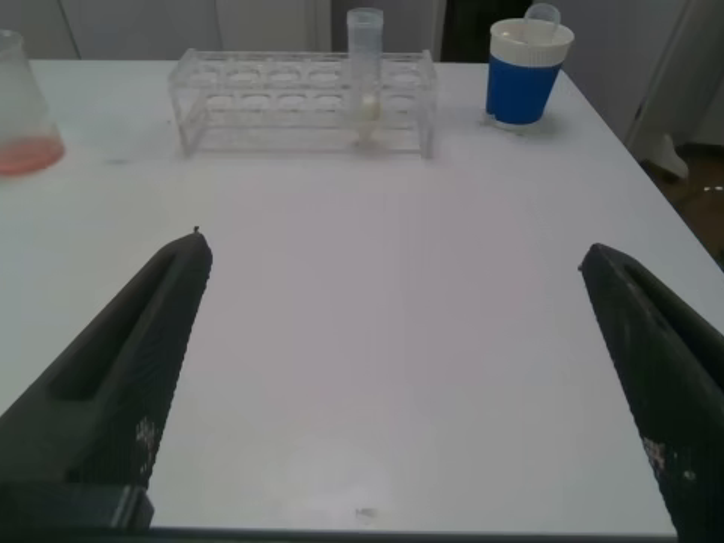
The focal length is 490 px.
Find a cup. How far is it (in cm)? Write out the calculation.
Position in the image: (525, 59)
Edge pixels: (489, 72), (556, 76)
Apparent size = √((556 − 489)² + (76 − 72)²) = 67 px
Actual size ≈ 6.3 cm
Distance from the camera = focal length × actual size ÷ apparent size = 490 × 6.3 ÷ 67 = 46.1 cm
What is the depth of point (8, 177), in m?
0.44
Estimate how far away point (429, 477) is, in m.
0.25
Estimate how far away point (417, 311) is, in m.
0.33
